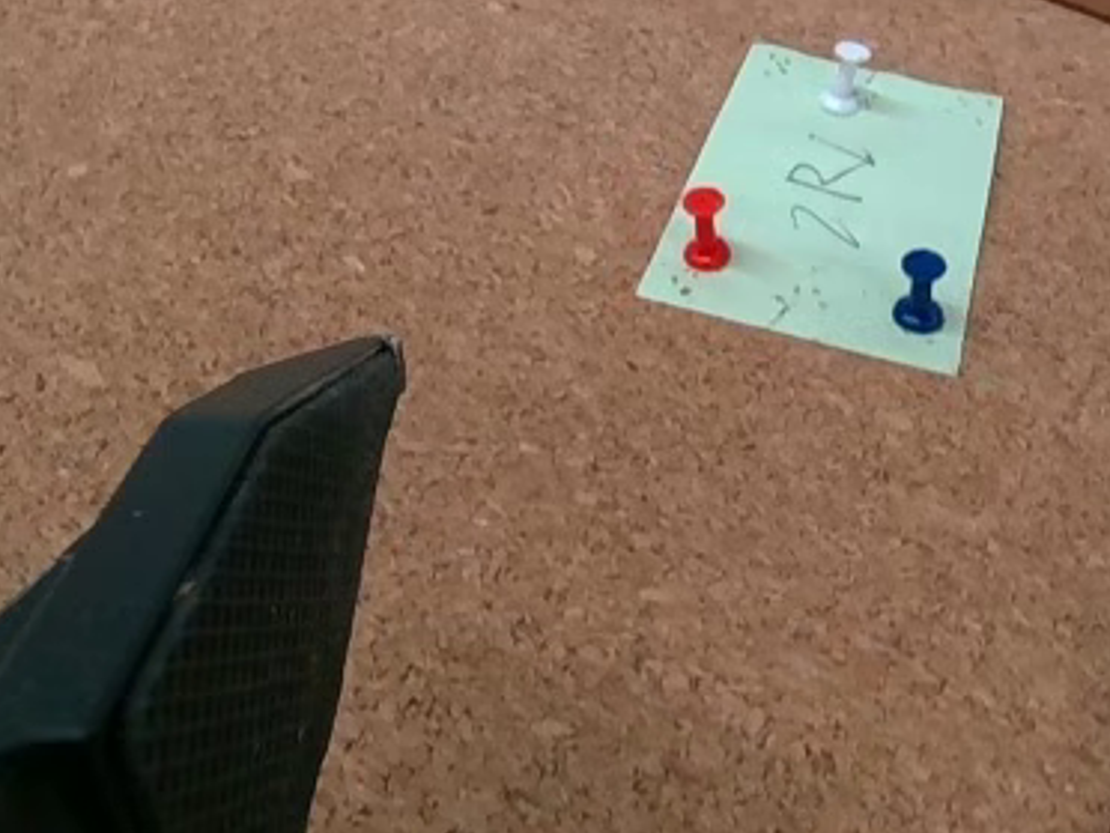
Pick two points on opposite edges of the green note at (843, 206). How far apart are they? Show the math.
Physical size ≈ 5.0 cm
Endpoints: (691, 171), (982, 239)
Size in the image = √((982 − 691)² + (239 − 171)²) = 299 px
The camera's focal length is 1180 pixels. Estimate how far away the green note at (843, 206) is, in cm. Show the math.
Depth = focal length × physical size / size in the image = 1180 × 5.0 / 299 = 19.7 cm
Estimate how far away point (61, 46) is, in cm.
21.9
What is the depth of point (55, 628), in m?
0.061
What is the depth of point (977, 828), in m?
0.126
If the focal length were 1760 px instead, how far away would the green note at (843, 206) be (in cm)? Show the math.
Depth = focal length × physical size / size in the image = 1760 × 5.0 / 299 = 29.4 cm
